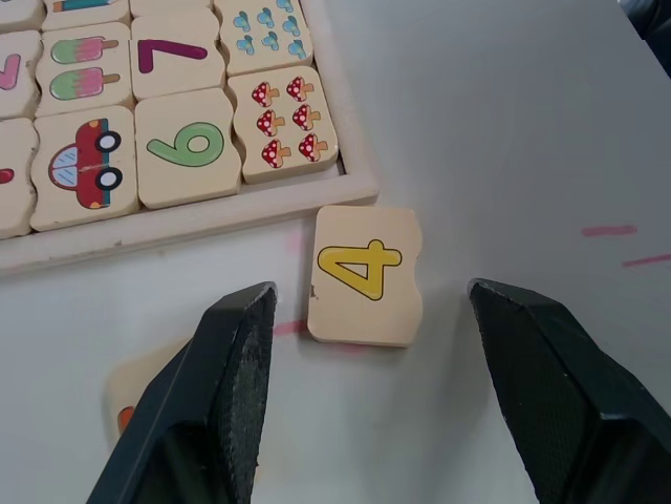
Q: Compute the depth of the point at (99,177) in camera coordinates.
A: 11.1 centimeters
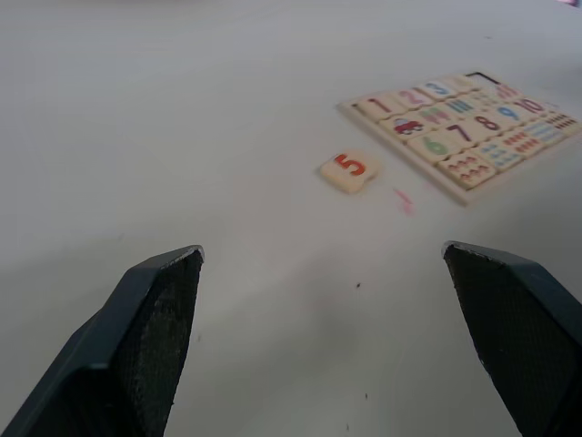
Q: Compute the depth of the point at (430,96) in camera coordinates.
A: 30.8 centimeters
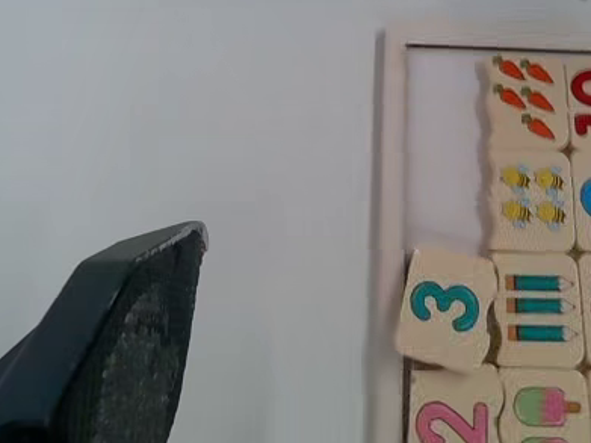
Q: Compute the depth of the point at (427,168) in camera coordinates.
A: 20.0 centimeters
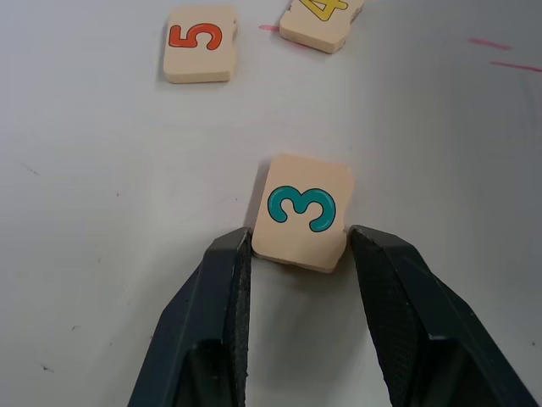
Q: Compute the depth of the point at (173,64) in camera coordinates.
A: 12.6 centimeters
